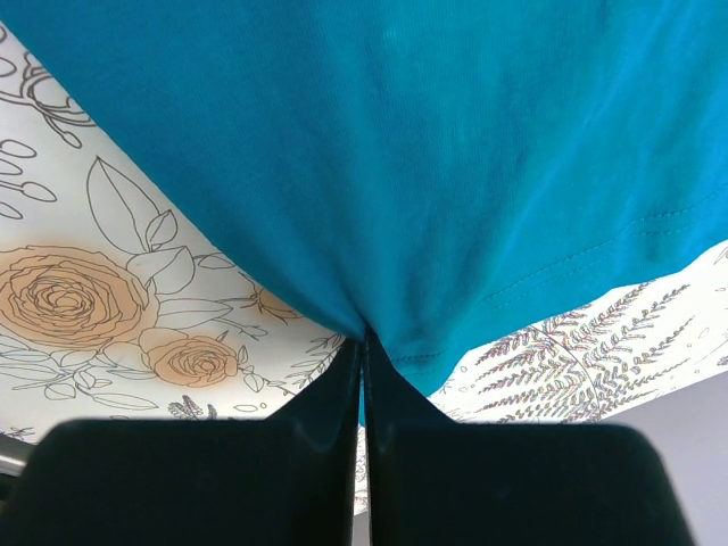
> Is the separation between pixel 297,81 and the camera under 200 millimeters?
Yes.
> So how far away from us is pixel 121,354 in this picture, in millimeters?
130 millimeters.
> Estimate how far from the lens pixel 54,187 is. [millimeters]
90 millimeters.
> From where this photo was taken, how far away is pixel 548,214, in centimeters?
12.4 centimeters.
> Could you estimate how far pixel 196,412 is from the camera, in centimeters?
16.1 centimeters.
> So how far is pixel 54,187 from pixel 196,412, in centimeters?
9.7 centimeters.
